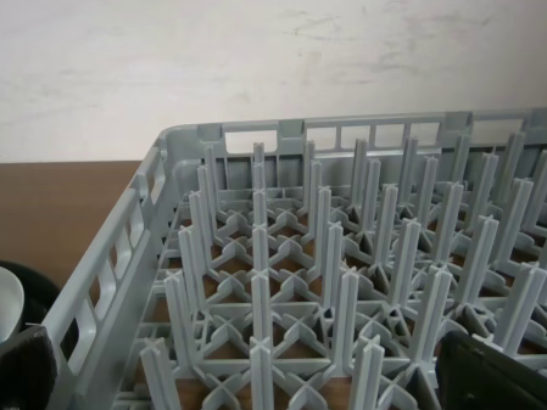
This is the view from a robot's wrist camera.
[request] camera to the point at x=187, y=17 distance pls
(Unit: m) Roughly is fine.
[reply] 0.53 metres
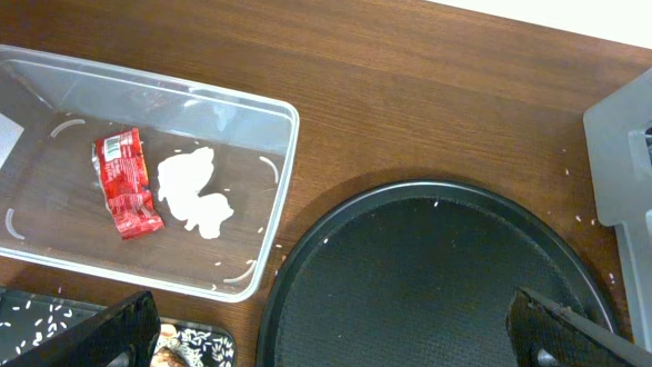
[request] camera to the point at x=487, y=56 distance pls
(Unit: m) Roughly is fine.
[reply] 0.50 metres
